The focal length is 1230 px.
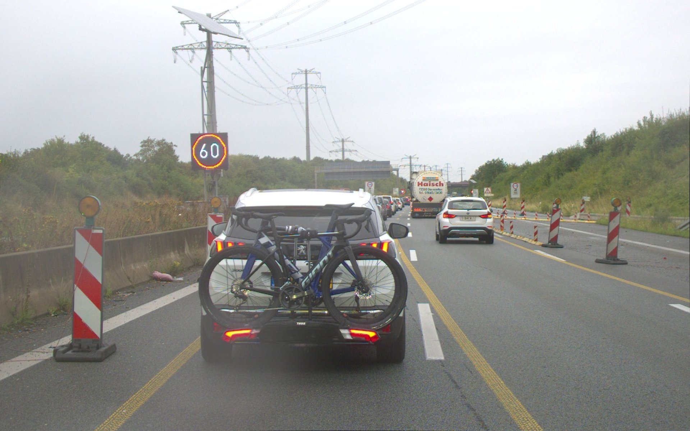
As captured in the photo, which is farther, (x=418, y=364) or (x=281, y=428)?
(x=418, y=364)

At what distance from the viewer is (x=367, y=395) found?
30.8ft

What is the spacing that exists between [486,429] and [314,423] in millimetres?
1208

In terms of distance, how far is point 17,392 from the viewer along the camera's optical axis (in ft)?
31.0

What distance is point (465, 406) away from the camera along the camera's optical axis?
29.7 feet

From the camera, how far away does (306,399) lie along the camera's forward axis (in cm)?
943

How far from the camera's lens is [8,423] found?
8194 millimetres

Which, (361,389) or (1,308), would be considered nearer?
(361,389)

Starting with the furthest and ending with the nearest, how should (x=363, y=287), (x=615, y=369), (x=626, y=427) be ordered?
(x=615, y=369) → (x=363, y=287) → (x=626, y=427)

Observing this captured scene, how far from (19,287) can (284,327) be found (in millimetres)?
5645

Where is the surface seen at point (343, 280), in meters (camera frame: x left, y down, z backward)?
(0.00, 0.57, -10.22)

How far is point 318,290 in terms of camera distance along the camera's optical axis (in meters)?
9.72

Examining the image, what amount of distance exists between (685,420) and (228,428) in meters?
3.23

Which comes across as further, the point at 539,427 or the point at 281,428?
the point at 281,428

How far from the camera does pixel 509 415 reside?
864 centimetres

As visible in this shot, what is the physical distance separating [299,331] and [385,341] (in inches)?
26.4

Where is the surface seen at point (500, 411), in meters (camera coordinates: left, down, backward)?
(-1.12, 1.41, -8.75)

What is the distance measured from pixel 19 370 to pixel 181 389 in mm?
1837

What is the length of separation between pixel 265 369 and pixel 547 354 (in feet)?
11.6

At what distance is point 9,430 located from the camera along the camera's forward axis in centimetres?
797

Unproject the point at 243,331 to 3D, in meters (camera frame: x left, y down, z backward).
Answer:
(0.77, 0.93, -9.61)

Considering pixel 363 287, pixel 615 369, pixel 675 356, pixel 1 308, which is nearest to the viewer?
pixel 363 287

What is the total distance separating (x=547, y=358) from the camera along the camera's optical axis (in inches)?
454
